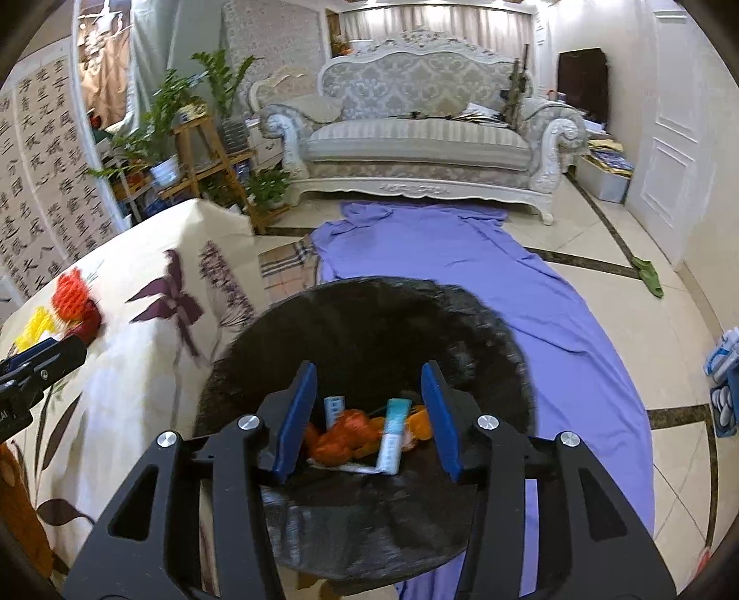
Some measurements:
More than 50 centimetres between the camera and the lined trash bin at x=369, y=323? No
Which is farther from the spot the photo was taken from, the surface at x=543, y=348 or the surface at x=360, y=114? surface at x=360, y=114
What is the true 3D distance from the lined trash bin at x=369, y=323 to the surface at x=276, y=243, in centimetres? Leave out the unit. 127.6
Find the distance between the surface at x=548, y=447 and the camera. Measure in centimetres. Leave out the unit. 6.4
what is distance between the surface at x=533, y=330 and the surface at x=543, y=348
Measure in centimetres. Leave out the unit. 7.8
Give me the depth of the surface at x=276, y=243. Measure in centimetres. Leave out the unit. 143.8
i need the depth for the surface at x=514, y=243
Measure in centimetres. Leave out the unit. 122.6
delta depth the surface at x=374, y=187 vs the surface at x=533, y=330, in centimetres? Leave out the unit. 68.0
